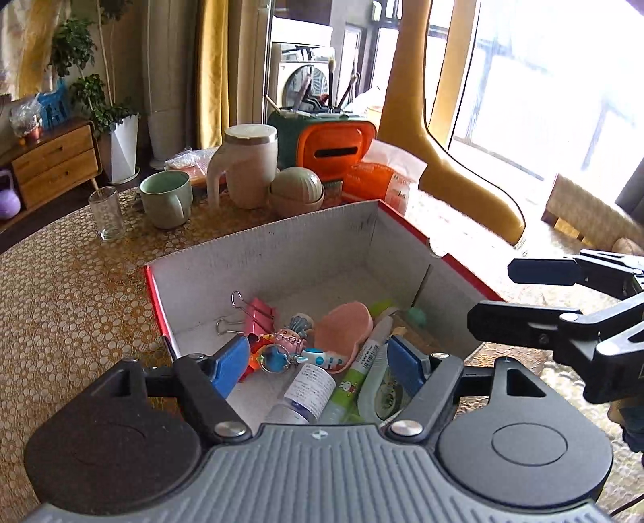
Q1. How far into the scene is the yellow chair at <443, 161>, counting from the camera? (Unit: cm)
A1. about 91.2 cm

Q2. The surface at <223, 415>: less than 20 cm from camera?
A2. yes

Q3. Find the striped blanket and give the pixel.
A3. I can't answer that: there isn't a striped blanket in the photo.

